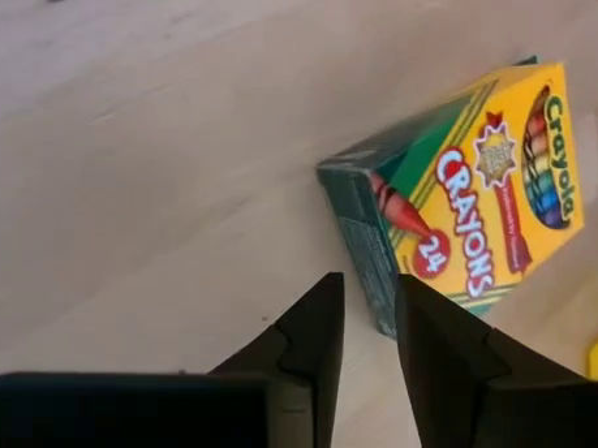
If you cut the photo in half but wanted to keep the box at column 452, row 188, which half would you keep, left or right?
Right
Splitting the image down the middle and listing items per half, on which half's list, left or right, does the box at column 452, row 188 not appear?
Left
